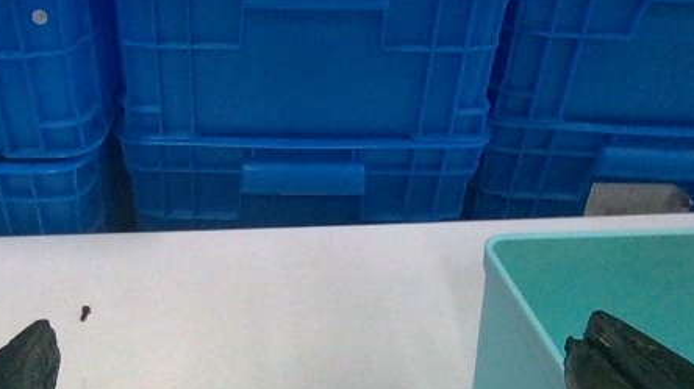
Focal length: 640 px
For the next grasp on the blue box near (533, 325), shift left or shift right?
right
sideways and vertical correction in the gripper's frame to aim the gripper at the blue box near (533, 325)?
right 10.3 centimeters, down 11.1 centimeters
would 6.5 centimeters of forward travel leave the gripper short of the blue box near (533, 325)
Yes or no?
yes
